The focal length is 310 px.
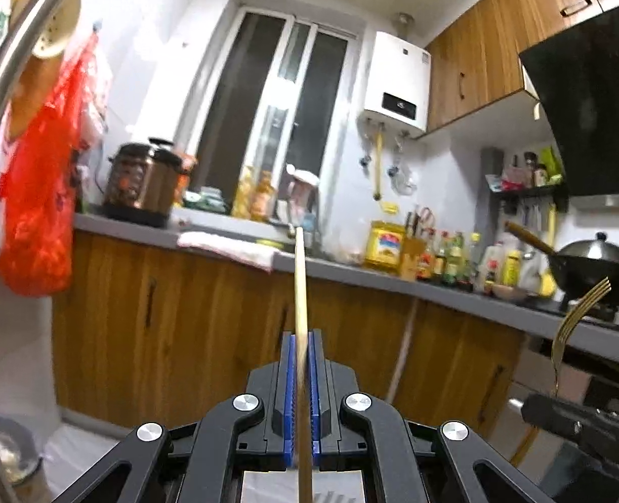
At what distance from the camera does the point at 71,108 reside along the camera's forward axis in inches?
21.17

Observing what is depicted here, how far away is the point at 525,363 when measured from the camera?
0.517 meters

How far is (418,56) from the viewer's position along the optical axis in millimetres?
1411

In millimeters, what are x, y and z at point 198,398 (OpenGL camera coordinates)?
(-350, -461, -864)

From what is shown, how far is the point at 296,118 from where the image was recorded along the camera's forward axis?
161.3cm

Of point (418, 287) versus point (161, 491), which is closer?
point (161, 491)

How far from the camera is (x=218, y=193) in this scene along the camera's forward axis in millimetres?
1461

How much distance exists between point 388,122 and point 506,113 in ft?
2.020

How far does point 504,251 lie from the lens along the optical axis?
1197 millimetres

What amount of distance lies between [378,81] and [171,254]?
1.241 m

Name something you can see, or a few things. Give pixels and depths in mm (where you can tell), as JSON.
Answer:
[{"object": "grey counter", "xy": [405, 280], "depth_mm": 966}, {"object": "wooden chopstick", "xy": [301, 295]}, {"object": "red bag", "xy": [39, 215], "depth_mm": 500}]

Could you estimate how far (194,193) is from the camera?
1.407 metres

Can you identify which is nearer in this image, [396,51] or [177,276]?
[177,276]

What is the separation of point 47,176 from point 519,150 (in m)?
1.733

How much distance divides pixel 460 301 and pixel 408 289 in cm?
22.9

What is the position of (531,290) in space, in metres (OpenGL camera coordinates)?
(0.904, -0.148, -1.032)

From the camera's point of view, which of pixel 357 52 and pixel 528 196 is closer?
pixel 528 196

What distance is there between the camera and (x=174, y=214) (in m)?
1.314
